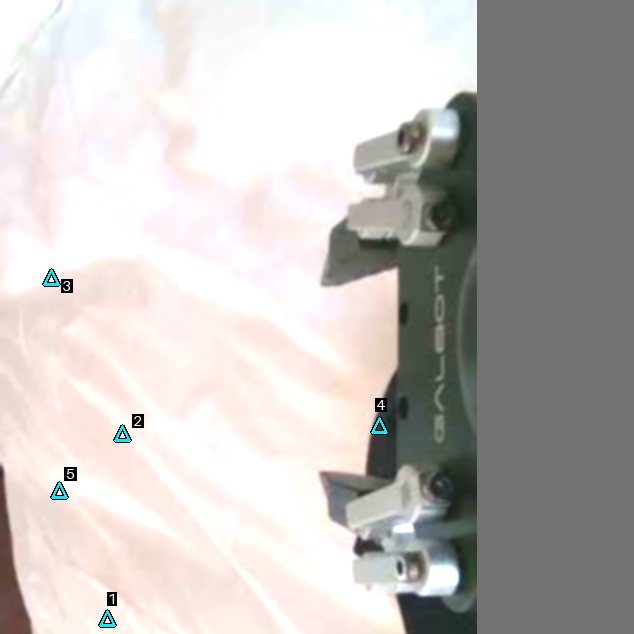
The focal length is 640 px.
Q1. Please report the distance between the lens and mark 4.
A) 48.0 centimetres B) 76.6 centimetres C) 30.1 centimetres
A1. C)

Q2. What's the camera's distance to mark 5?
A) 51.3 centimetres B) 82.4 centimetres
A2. B)

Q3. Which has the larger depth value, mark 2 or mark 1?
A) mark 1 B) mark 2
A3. A)

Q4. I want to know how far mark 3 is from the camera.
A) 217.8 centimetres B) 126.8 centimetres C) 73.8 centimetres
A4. C)

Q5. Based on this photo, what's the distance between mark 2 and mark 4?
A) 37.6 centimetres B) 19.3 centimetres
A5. A)

